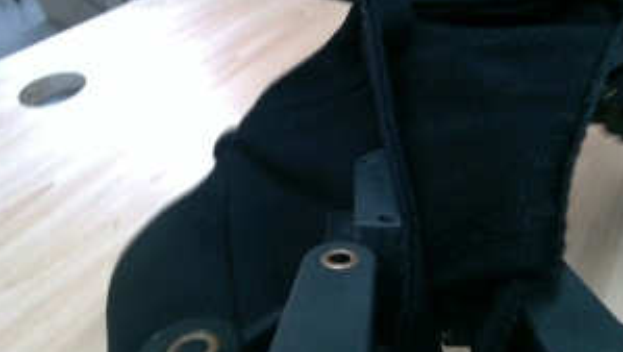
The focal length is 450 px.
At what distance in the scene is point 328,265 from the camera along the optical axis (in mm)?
73

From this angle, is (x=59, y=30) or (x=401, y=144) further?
(x=59, y=30)

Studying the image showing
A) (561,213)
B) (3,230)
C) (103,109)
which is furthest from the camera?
(103,109)

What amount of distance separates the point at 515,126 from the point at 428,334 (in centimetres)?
3.9

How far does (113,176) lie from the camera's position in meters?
0.30

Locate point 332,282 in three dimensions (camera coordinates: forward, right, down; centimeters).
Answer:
(6.9, 0.3, 1.6)

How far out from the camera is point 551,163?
6.7 centimetres

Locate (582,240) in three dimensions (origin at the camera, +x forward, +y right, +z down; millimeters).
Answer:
(227, 144, 35)

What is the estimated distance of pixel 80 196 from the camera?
0.29m

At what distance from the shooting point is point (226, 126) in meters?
0.32

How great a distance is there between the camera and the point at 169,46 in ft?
1.35

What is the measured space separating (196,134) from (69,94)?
125 millimetres

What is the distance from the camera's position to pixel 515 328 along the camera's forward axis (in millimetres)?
63

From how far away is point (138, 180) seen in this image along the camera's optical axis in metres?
0.29

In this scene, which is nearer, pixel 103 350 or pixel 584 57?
pixel 584 57

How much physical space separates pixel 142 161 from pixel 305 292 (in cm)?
26.4

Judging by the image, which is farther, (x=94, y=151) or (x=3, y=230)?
(x=94, y=151)

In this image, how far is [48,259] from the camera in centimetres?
25.6

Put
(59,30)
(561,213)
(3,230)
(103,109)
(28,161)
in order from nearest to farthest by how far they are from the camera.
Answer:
1. (561,213)
2. (3,230)
3. (28,161)
4. (103,109)
5. (59,30)

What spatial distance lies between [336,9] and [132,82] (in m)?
0.20

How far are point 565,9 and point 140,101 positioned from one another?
332mm

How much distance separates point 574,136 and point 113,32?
0.46 meters

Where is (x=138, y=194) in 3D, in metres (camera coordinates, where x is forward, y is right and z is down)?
(0.284, -0.104, 0.011)
